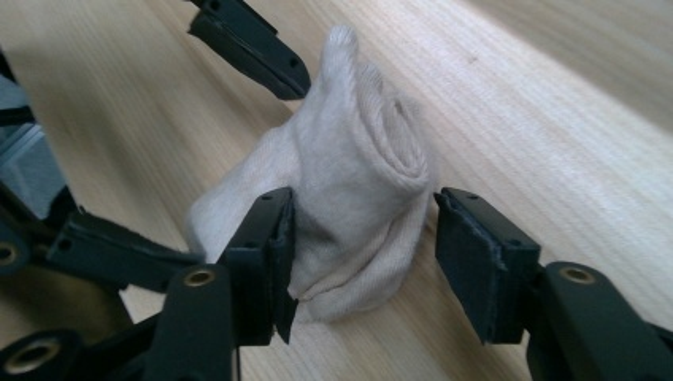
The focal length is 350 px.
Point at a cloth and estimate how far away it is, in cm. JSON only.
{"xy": [346, 154], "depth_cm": 7.6}
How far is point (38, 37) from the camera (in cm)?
19.6
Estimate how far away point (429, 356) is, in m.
0.101
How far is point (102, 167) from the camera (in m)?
0.157
